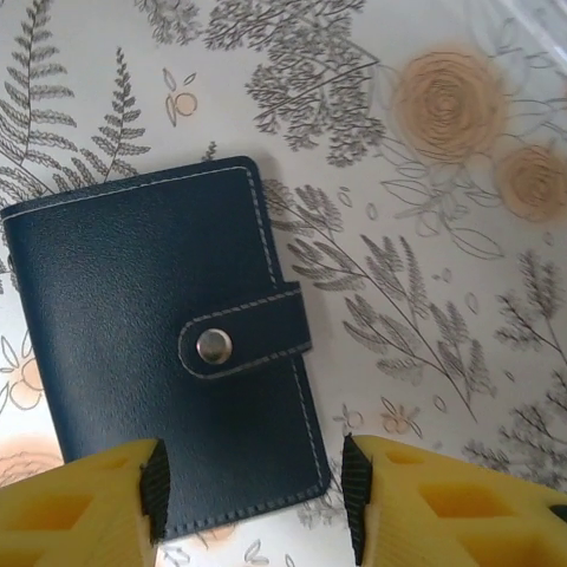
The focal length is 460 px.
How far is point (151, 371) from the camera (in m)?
0.133
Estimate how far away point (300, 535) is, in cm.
15.4
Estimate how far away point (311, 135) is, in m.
0.156
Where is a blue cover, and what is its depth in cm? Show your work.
Location: (136, 265)
Opposite edges: (131, 179), (219, 524)
Apparent size = sqrt((219 - 131)^2 + (524 - 179)^2) = 356 px
True size ≈ 10.4 cm
Distance from the camera = focal length * true size / apparent size = 460 * 10.4 / 356 = 13.4 cm
